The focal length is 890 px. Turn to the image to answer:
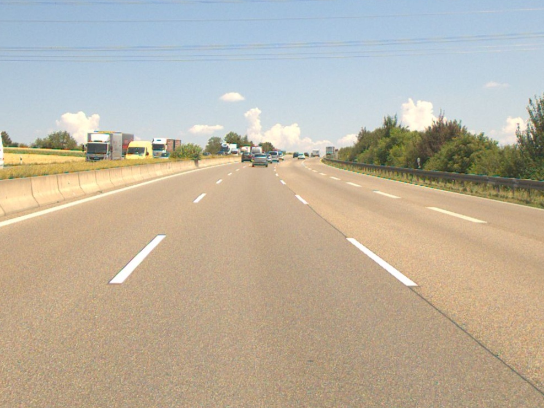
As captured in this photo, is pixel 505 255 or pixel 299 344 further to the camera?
pixel 505 255

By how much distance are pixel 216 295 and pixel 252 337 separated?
7.37 ft

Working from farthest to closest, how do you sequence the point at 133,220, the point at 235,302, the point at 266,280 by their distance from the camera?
1. the point at 133,220
2. the point at 266,280
3. the point at 235,302

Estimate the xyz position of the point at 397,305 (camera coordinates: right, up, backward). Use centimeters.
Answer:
(131, -102, -947)

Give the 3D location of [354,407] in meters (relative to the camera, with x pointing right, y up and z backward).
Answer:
(0.51, -1.20, -5.62)

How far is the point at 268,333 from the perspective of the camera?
25.9 ft

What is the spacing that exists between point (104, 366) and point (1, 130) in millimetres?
35107

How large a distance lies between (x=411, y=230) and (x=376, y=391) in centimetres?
1340

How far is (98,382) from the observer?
6101 mm

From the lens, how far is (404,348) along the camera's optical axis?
24.1 feet

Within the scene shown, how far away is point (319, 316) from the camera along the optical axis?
866cm

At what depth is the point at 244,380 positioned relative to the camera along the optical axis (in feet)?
20.5

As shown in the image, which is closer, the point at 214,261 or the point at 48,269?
the point at 48,269

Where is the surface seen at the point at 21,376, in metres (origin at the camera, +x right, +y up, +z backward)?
(-1.73, -1.13, -6.20)

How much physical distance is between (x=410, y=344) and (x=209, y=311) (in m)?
2.28

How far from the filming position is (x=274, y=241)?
16202 millimetres

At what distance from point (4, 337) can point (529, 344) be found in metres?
4.40

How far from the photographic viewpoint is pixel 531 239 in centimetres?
1725

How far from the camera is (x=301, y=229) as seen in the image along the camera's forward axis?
61.5 feet

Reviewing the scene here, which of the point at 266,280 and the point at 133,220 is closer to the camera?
the point at 266,280

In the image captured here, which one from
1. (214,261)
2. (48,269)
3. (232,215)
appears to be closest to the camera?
(48,269)

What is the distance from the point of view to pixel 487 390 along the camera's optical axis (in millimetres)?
6125

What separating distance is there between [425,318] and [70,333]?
3.33m
